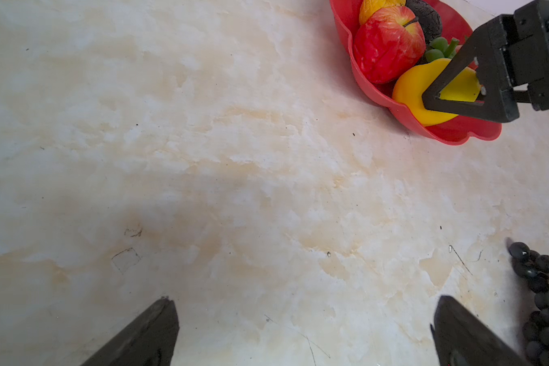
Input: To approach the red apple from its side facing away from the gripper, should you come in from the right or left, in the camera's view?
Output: right
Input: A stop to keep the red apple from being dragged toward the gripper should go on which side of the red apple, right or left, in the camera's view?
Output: left
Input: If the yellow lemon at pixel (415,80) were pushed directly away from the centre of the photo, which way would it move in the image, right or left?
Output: right
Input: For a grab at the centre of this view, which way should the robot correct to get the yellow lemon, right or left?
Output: right
